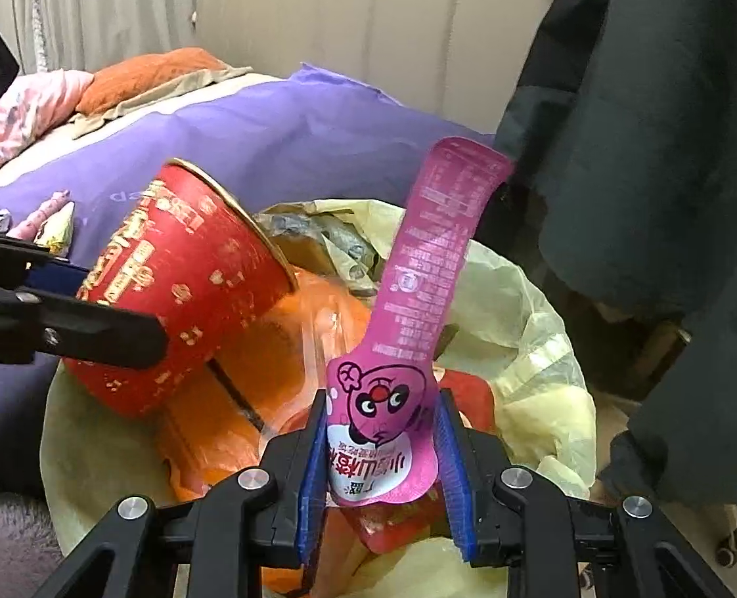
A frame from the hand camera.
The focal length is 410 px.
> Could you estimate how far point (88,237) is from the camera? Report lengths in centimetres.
32.0
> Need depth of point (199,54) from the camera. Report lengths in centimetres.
85.1
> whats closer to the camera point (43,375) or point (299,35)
point (43,375)
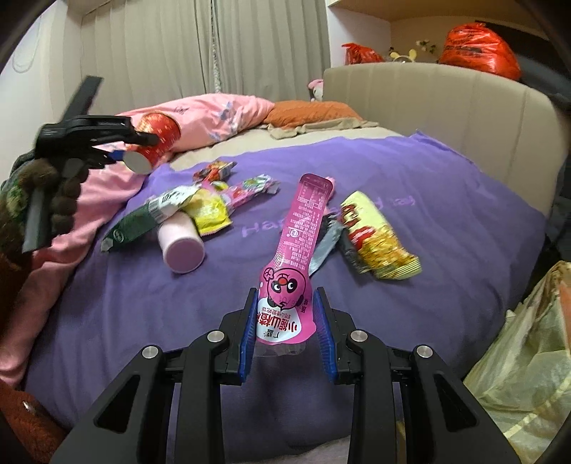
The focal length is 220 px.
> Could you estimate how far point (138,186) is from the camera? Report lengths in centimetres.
45.1
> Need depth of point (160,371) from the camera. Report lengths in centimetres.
5.7
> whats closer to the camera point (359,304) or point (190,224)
point (359,304)
